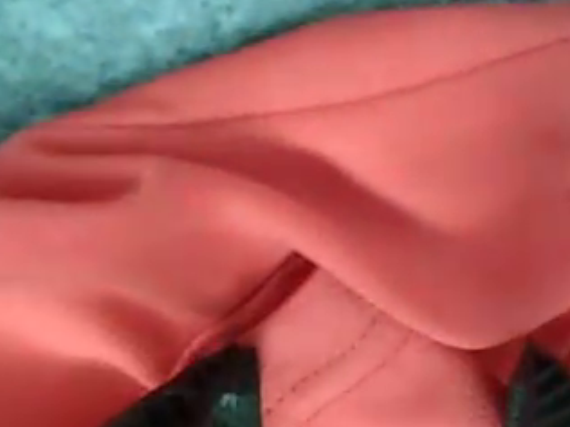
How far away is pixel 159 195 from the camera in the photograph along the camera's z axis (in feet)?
0.361

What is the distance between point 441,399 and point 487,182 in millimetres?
39

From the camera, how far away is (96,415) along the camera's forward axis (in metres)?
0.121

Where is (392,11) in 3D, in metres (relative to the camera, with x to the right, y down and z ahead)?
(0.014, -0.027, 0.111)

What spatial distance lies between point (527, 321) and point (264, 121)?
50 mm

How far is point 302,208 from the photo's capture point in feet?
0.369

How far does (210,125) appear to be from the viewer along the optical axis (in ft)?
0.359

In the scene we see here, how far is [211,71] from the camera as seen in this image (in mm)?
110

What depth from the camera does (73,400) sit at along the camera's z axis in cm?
12.0

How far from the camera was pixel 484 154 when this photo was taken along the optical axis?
0.115m

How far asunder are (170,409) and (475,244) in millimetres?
50

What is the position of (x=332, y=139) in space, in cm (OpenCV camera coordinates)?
(0.6, -1.0, 11.1)

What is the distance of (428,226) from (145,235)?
40 mm

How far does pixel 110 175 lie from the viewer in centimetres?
10.9

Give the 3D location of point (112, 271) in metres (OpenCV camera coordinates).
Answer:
(-0.024, 0.008, 0.114)

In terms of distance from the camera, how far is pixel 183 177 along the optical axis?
0.110 meters

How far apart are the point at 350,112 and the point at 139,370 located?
4.9 centimetres
